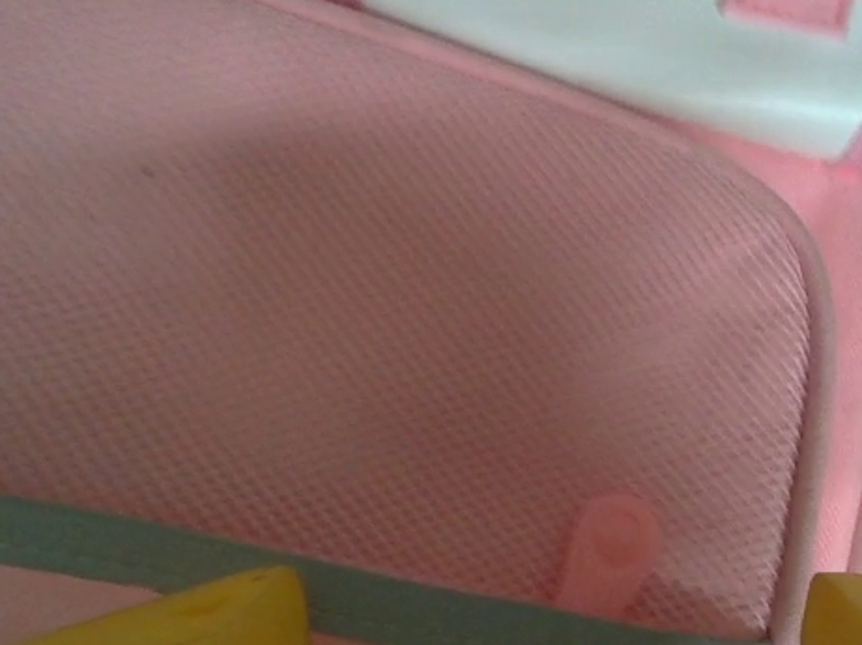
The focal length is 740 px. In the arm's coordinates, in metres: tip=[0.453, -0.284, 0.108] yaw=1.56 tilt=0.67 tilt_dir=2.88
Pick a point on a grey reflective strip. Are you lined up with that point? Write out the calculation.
Grey reflective strip: at (419, 625)
Where the gripper would land if lowered vertically: (526, 583)
Gap right in the image ≈ -0.016 m
Gap up in the image ≈ -0.004 m
Image right, in the arm's axes = (cos(yaw), sin(yaw)) = (cos(1.56), sin(1.56)) = (0.011, 1.000)
Image up, in the arm's axes = (-sin(yaw), cos(yaw)) = (-1.000, 0.011)
Move = gap right · image right + gap up · image up = -0.016 · (0.011, 1.000) + (-0.004) · (-1.000, 0.011) = (0.004, -0.016) m
Goal = tip + move = (0.453, -0.284) + (0.004, -0.016) = (0.457, -0.300) m
Length of the move = √(0.004² + (-0.016)²) = 0.016 m
Lined up (within 0.02 m)? 0.016 < 0.02, so yes
